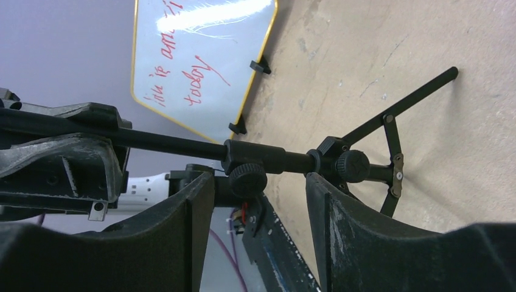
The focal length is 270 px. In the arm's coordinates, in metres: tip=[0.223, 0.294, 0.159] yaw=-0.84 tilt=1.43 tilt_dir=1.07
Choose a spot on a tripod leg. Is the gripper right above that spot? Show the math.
Tripod leg: at (429, 88)
Going straight down, the gripper lands at: (434, 191)
Gap right in the image ≈ 0.028 m
Gap up in the image ≈ 0.069 m
Image right, in the arm's axes = (cos(yaw), sin(yaw)) = (cos(-0.84), sin(-0.84)) = (0.667, -0.745)
Image up, in the arm's axes = (-sin(yaw), cos(yaw)) = (0.745, 0.667)
Move = gap right × image right + gap up × image up = 0.028 × (0.667, -0.745) + 0.069 × (0.745, 0.667) = (0.070, 0.025) m
New position = tip + move = (0.223, 0.294) + (0.070, 0.025) = (0.293, 0.319) m
Length of the move = √(0.070² + 0.025²) = 0.074 m
Lined up (within 0.02 m)? 0.074 ≥ 0.02, so no
